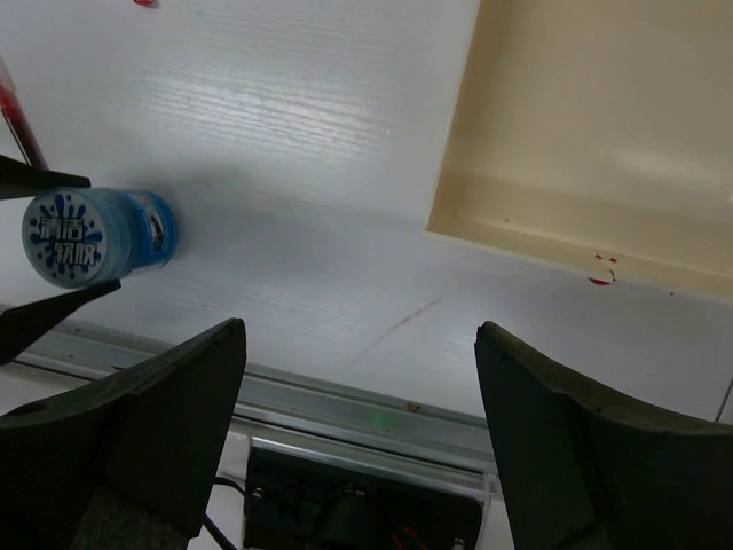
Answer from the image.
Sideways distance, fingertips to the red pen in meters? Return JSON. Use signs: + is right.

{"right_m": -0.277}

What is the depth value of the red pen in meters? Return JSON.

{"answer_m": 0.351}

